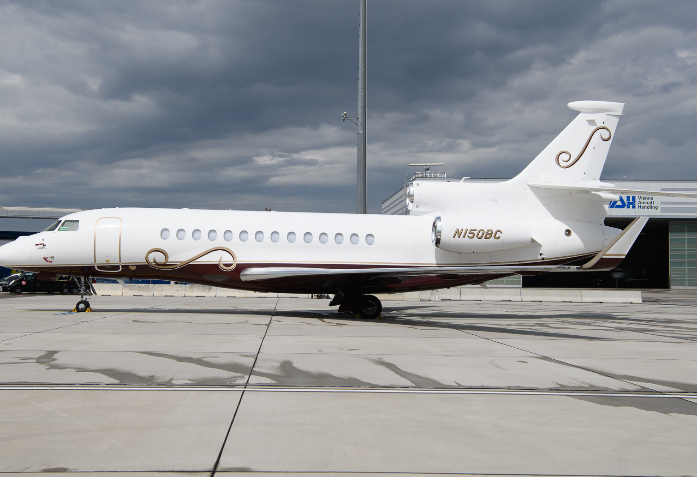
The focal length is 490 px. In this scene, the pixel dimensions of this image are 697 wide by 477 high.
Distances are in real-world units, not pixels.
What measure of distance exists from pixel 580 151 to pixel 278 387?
48.2 ft

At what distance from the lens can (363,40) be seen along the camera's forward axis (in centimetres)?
2497

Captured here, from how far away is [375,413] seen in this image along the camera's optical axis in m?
5.19

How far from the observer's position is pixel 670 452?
4.17 m

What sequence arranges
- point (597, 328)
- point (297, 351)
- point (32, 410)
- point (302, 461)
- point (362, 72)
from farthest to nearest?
point (362, 72)
point (597, 328)
point (297, 351)
point (32, 410)
point (302, 461)

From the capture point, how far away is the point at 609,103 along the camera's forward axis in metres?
16.9

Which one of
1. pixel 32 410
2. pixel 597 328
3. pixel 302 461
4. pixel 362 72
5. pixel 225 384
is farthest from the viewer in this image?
pixel 362 72

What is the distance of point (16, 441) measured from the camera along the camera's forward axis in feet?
13.4

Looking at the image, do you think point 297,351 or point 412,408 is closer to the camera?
point 412,408

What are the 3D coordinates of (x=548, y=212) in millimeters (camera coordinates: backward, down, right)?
(-17059, -914, 6971)

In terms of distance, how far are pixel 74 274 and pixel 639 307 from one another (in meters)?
26.7

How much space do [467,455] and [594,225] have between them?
15.3m

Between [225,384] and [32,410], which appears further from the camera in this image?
[225,384]

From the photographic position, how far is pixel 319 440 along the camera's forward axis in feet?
14.1

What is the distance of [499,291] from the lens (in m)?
30.4

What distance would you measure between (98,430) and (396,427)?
9.02 ft

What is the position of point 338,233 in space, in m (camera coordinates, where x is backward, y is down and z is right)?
(-16.00, -0.15, -0.33)

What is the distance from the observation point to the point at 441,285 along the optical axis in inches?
652

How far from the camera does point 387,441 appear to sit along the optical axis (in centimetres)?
431

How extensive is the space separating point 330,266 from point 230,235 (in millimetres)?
3313

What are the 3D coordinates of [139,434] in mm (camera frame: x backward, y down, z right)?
(-4341, 1742, -1857)

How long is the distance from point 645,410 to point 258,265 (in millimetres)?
11670
